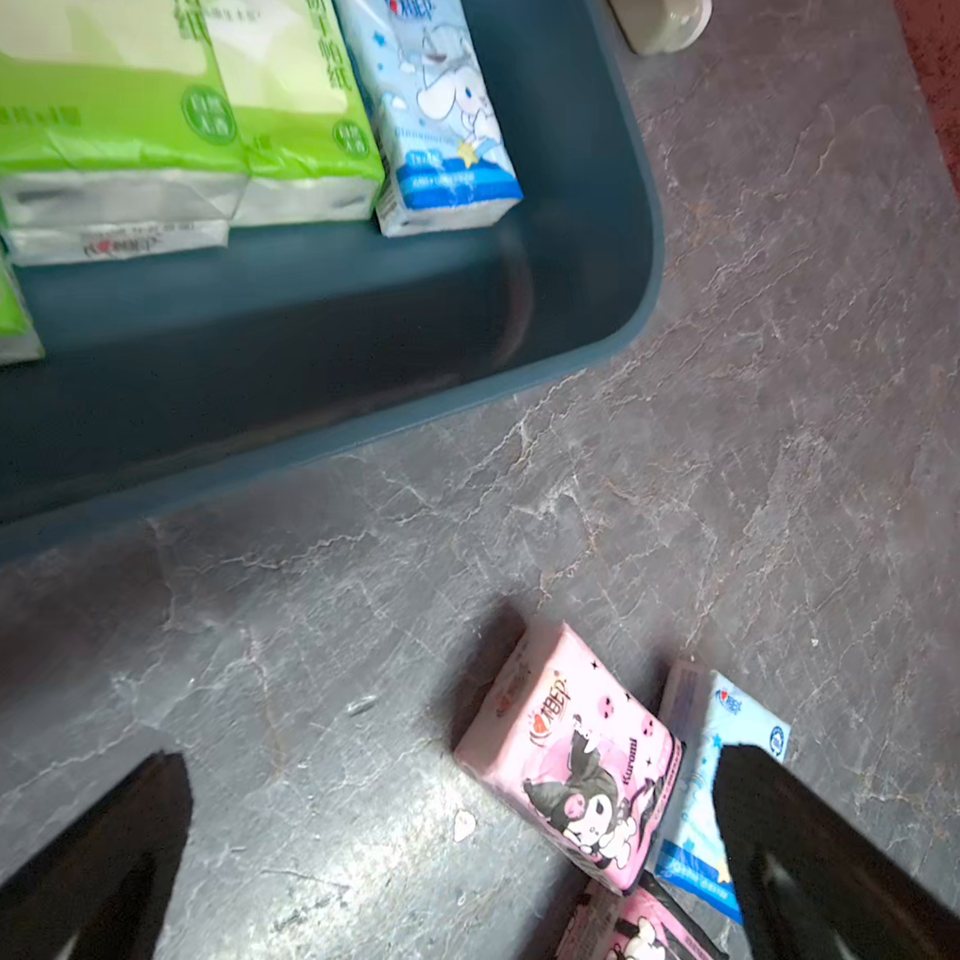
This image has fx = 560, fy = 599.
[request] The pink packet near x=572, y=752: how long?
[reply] 2.9 inches
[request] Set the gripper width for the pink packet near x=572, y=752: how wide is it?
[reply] 2.0 inches
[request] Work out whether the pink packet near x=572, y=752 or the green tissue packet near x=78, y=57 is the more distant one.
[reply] the pink packet
